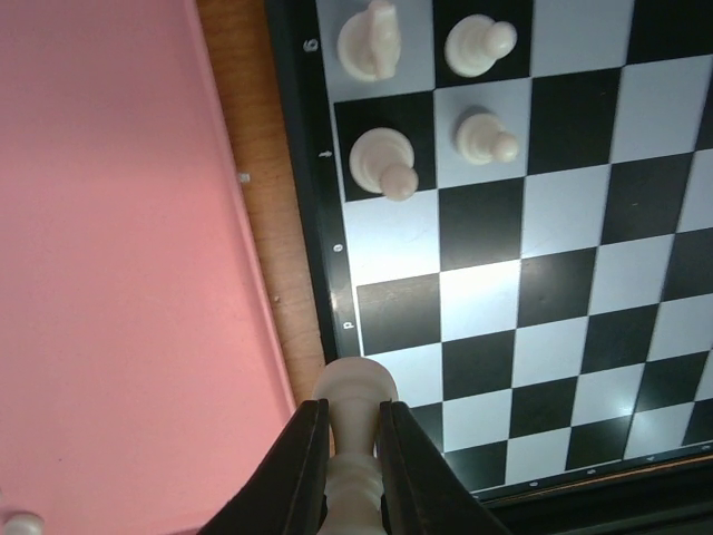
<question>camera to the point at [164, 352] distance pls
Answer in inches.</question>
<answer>About 6.8 inches</answer>
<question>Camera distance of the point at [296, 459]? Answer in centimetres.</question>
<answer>About 6.5 centimetres</answer>
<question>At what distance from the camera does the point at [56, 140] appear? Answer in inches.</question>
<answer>About 5.4 inches</answer>
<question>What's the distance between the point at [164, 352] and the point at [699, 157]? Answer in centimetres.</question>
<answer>About 21.4 centimetres</answer>
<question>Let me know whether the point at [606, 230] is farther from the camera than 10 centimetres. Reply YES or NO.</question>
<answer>YES</answer>
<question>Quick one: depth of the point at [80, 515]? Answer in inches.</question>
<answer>About 8.0 inches</answer>
